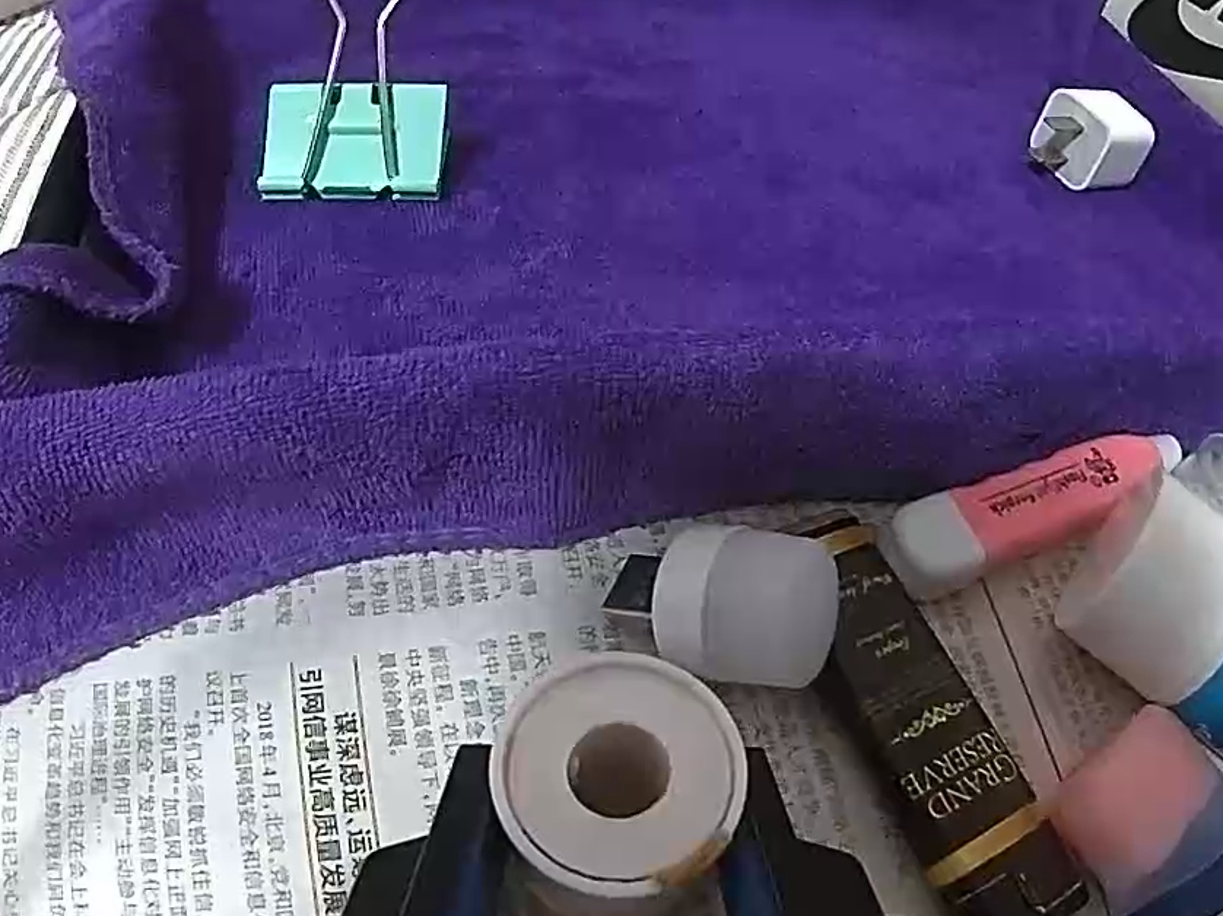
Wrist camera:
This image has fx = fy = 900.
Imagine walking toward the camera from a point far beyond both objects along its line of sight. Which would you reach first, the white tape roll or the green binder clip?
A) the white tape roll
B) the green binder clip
B
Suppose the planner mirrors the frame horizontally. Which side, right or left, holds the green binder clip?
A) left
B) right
B
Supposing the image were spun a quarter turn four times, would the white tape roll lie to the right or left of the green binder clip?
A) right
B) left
A
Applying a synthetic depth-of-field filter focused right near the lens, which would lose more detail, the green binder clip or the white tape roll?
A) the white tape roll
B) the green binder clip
B
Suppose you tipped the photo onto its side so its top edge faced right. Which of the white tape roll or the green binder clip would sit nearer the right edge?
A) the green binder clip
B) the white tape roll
A
